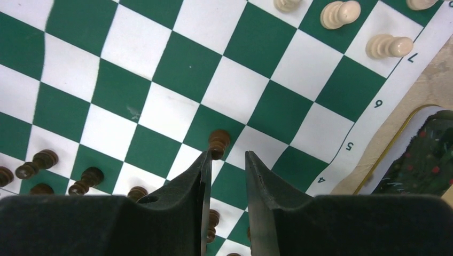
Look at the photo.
Q1. Along the line the hand is pointing, how far ahead of the fingertips does the green-and-white checked board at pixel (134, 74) lie (centimeters)?
A1. ~5.2 centimeters

Q2. Along the tool's pointing axis, how far past the tip is the dark brown chess figurine at pixel (44, 161) (centimeters)?
A2. ~1.3 centimeters

Q3. Relative to where the hand is now, is the dark brown chess figurine at pixel (44, 161) left or right?
A3. left

Q4. Find the left/right offset of the green-and-white checked board relative to the tips of the gripper. Report lengths in centimeters.
A4. left 6.7 centimeters

